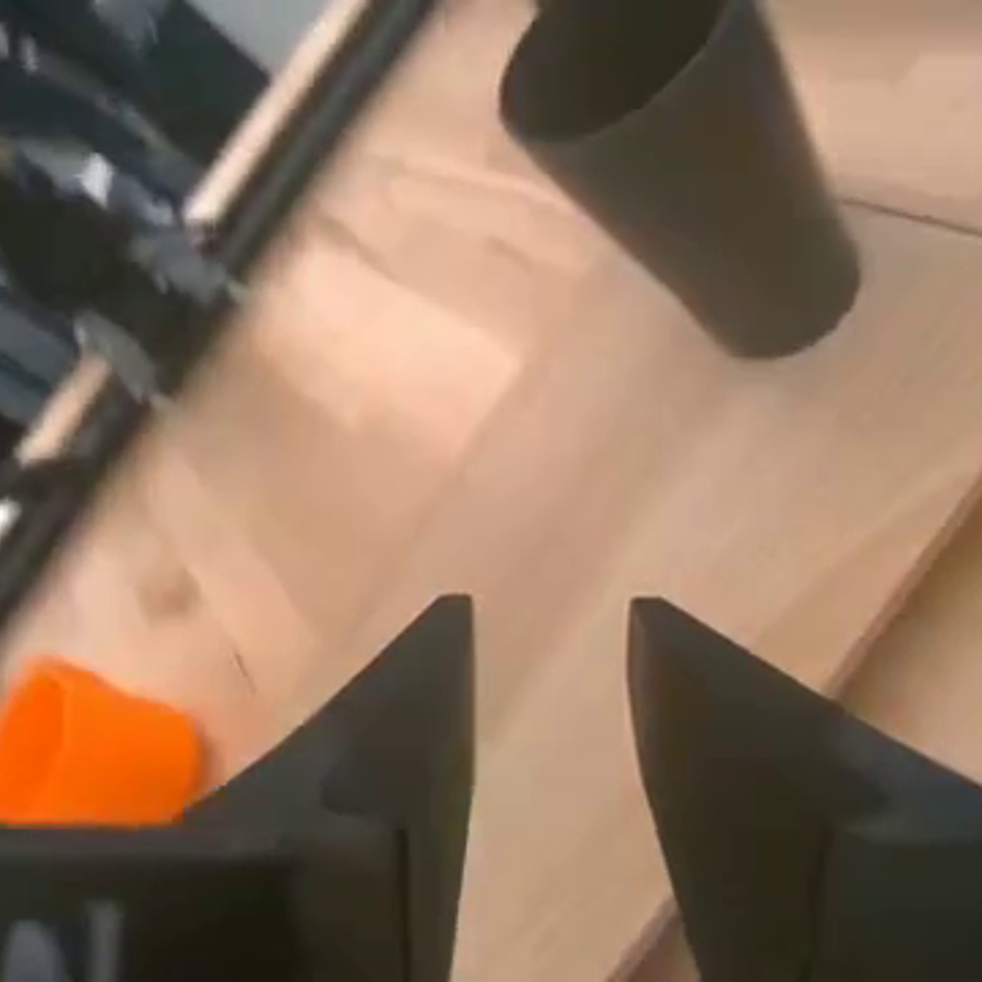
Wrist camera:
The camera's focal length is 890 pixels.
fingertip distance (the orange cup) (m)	0.412
